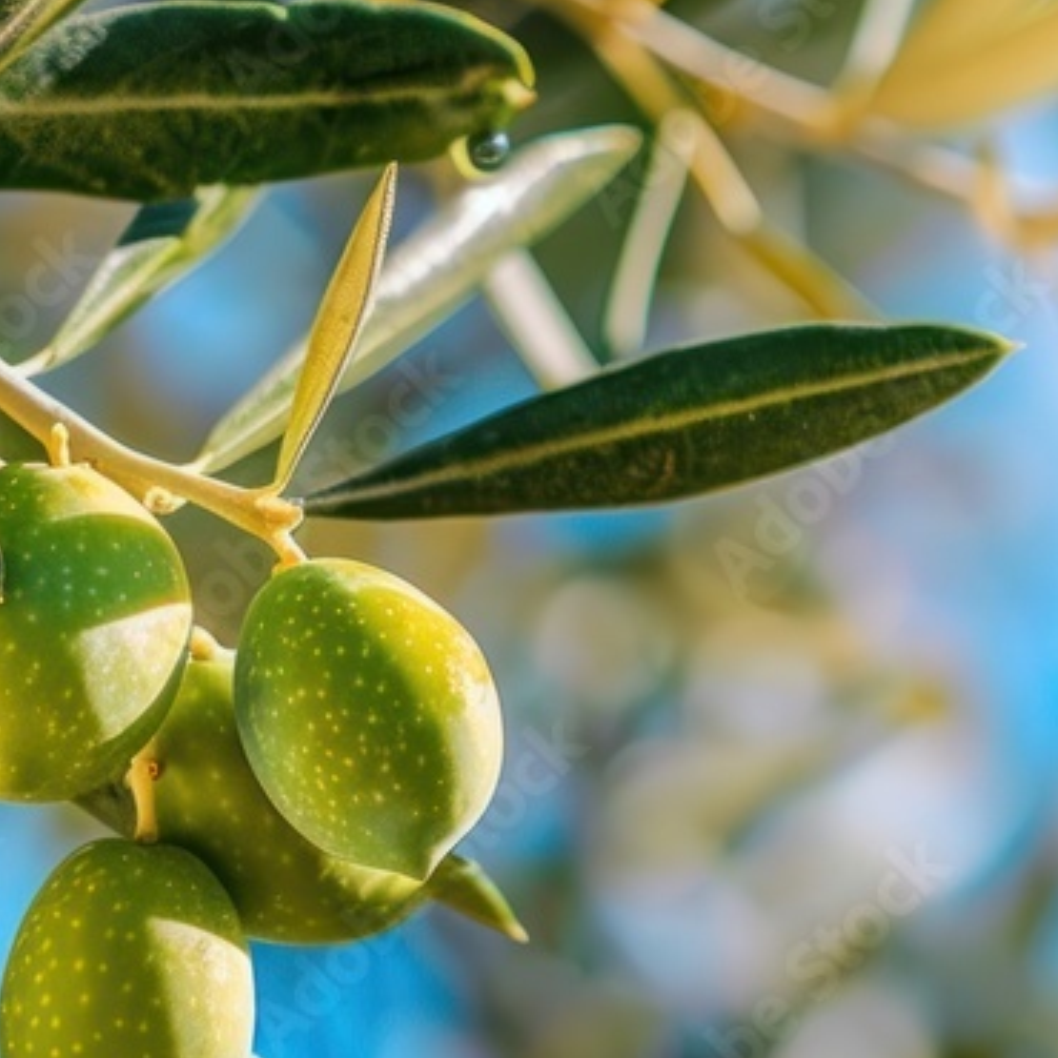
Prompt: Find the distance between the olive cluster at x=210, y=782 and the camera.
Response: Close to 20.2cm.

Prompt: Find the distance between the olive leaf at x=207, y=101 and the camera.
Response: Close to 20.9cm.

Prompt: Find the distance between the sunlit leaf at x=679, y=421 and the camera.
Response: Close to 20.0cm.

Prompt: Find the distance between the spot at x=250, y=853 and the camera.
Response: Close to 20.2cm.

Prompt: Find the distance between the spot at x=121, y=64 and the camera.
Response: Close to 20.9cm.

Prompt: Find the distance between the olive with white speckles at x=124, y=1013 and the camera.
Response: Close to 18.9cm.

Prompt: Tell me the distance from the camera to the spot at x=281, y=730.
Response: That's 18.5cm.

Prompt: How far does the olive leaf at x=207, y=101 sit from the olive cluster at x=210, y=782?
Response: I'd say 4.7cm.

